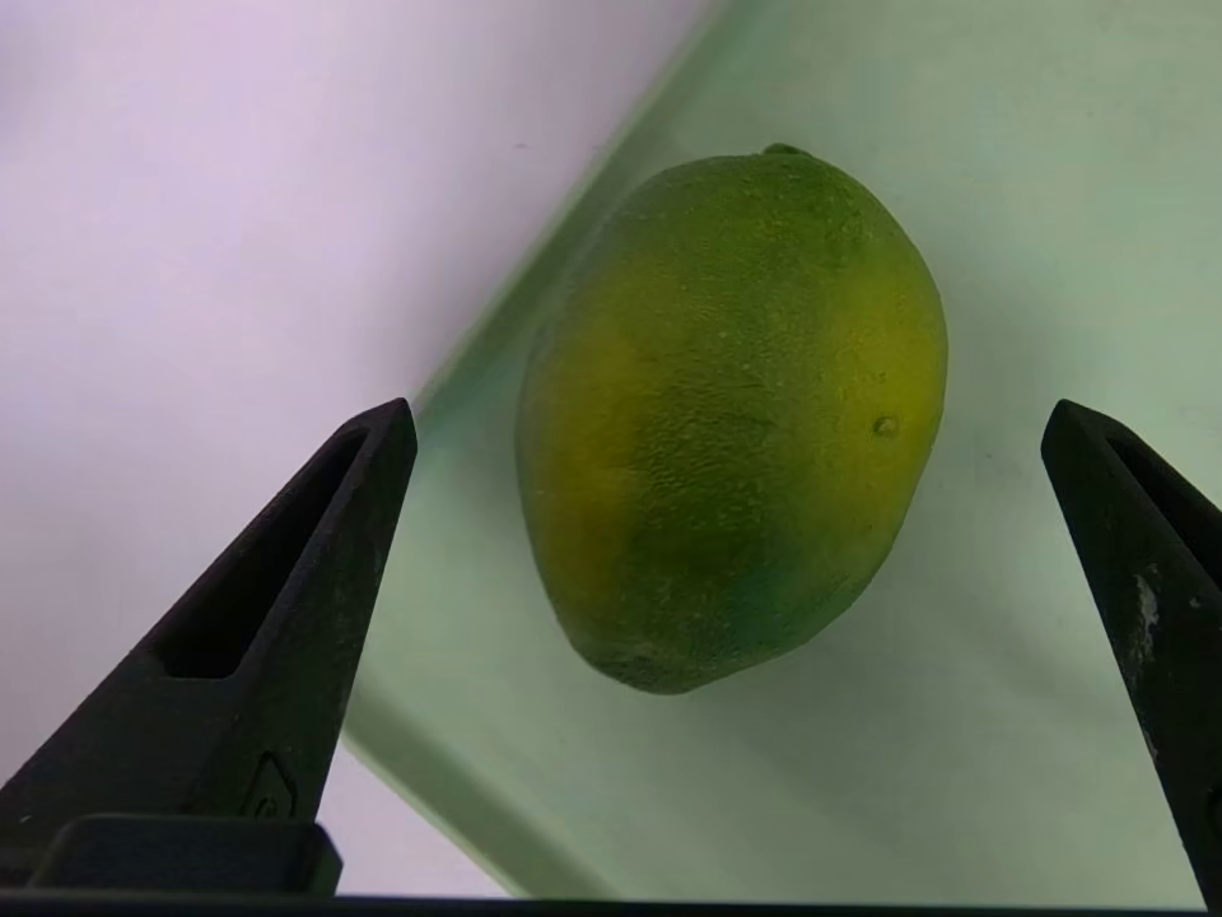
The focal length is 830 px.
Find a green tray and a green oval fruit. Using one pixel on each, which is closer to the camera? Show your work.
Green tray: at (1160, 170), depth ≈ 15.3 cm
Green oval fruit: at (730, 405), depth ≈ 10.5 cm
Compare the depths: 10.5 < 15.3
Closer: green oval fruit
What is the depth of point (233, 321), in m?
0.18
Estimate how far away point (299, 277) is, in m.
0.18
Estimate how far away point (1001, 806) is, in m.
0.16
